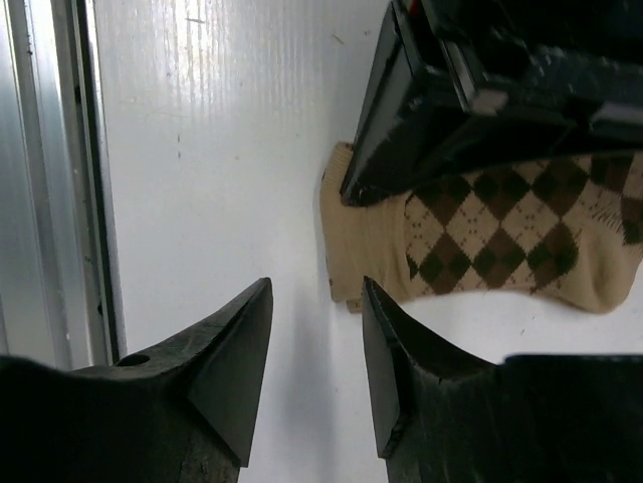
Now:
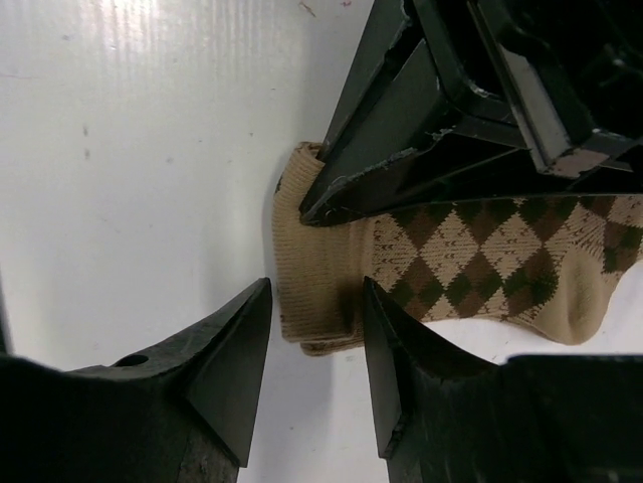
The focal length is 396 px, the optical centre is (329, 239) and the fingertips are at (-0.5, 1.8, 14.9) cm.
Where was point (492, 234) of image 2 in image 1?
[511, 212]
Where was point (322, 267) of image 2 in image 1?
[361, 241]
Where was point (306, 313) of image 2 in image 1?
[349, 278]
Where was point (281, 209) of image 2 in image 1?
[326, 193]
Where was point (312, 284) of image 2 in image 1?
[353, 255]
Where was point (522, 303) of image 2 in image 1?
[548, 274]
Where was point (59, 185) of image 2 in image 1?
[159, 179]
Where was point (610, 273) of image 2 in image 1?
[633, 244]
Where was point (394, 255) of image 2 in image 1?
[423, 231]
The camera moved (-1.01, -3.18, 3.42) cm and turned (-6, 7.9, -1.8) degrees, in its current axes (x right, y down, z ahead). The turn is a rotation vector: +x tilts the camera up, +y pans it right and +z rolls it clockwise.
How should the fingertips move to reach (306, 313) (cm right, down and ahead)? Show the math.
Match in image 1: (349, 278)
Lens distortion: small
Without the rotation = (349, 278) rotated by (6, -7.9, 1.8) degrees = (294, 236)
Shift in y = 236 - 313 = -77 px
Pixels from centre = 236 - 239 = -3 px
Depth = (focal length * move down - pixels from centre * move ahead) / shift = (396 * (-3.18) - (-3) * 3.42) / (-77) = (-1259.28 - (-10.26)) / (-77) = -1249.02 / (-77) = 16.2 cm
Right of the camera = (x - centre x) * depth / focal length = (306 - 329) * 16.2 / 396 = -0.9 cm
Down from the camera = (y - centre y) * depth / focal length = (313 - 239) * 16.2 / 396 = 3.0 cm
Offset = (right, down, depth) - fingertips = (-0.9, 3.0, 16.2) - (-0.5, 1.8, 14.9) = (-0.4, 1.2, 1.3) cm
Would the fingertips close on that exact spot? maybe
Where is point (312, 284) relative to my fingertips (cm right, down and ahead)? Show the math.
Match in image 1: (353, 255)
Lens distortion: small
Without the rotation = (353, 255) rotated by (6, -7.9, 1.8) degrees = (298, 213)
Shift in y = 213 - 284 = -71 px
Pixels from centre = 213 - 239 = -26 px
Depth = (focal length * move down - pixels from centre * move ahead) / shift = (396 * (-3.18) - (-26) * 3.42) / (-71) = (-1259.28 - (-88.92)) / (-71) = -1170.36 / (-71) = 16.5 cm
Right of the camera = (x - centre x) * depth / focal length = (312 - 329) * 16.5 / 396 = -0.7 cm
Down from the camera = (y - centre y) * depth / focal length = (284 - 239) * 16.5 / 396 = 1.9 cm
Offset = (right, down, depth) - fingertips = (-0.7, 1.9, 16.5) - (-0.5, 1.8, 14.9) = (-0.2, 0.1, 1.6) cm
Would the fingertips close on that exact spot? maybe
